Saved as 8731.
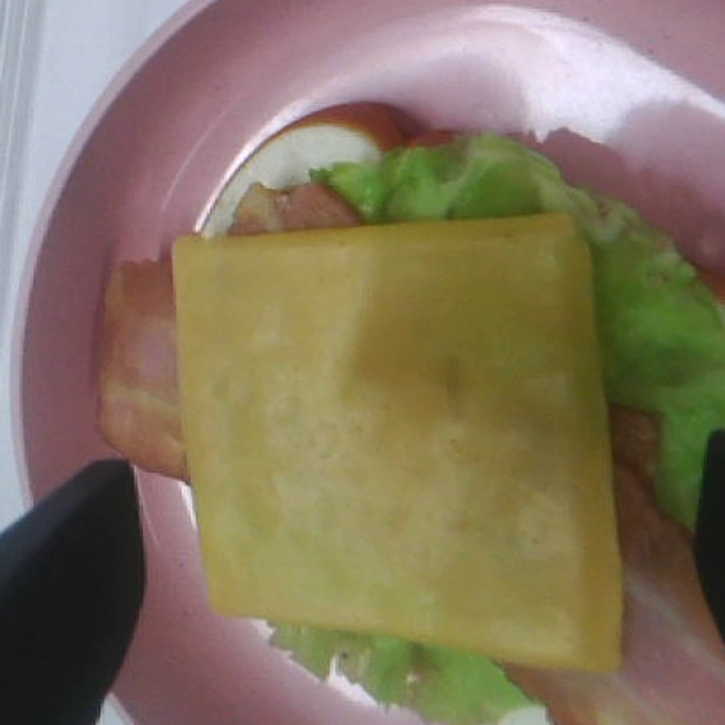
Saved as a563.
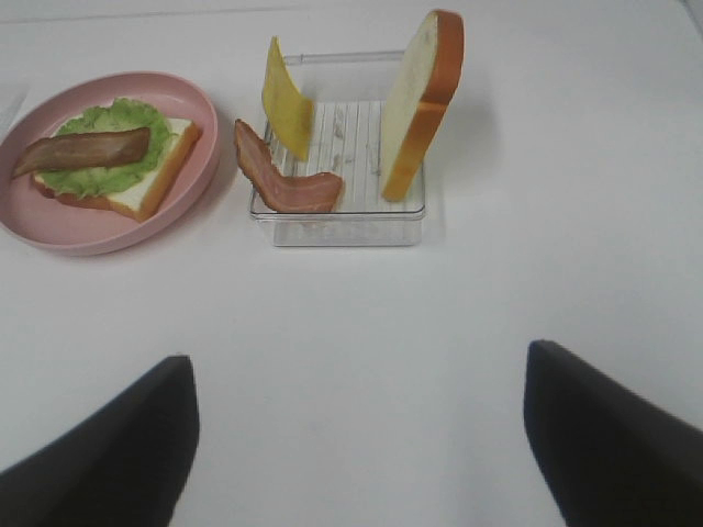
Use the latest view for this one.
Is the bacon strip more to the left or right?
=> Left
